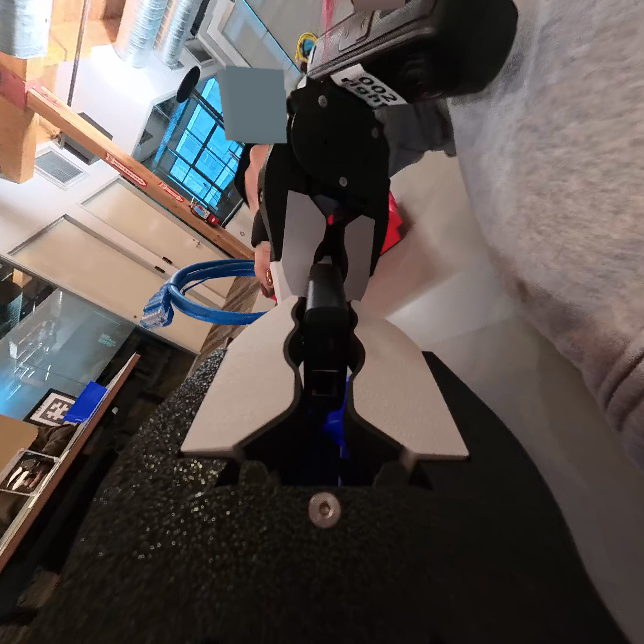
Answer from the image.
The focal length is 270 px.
The range from the camera to the spot at (70, 29) is 3.3 metres.
